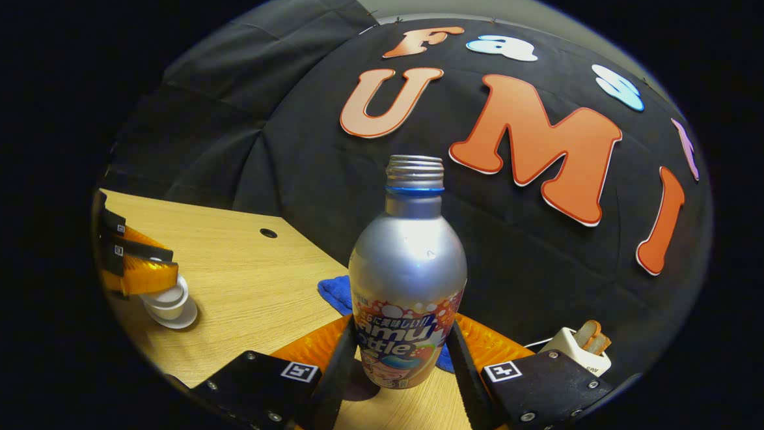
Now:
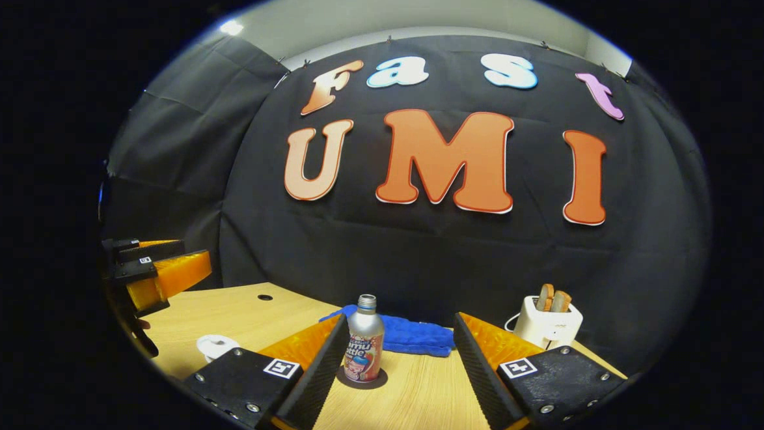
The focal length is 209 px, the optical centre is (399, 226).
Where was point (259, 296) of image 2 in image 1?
[262, 229]
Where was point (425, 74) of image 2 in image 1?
[534, 57]
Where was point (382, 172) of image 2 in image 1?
[464, 130]
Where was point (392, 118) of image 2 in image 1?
[493, 80]
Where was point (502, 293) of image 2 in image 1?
[541, 313]
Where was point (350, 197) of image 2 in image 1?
[414, 146]
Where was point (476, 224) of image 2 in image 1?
[554, 227]
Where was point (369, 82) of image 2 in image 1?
[469, 45]
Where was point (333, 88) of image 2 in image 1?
[426, 42]
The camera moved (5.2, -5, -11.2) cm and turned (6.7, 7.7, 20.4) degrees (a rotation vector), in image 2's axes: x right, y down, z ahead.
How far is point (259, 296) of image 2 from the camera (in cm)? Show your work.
In image 1: (262, 229)
Lens distortion: too large to triangulate
Depth by eye ≈ 54.2 cm
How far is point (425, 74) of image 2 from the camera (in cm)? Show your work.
In image 1: (534, 57)
Lens distortion: too large to triangulate
Depth by eye ≈ 50.8 cm
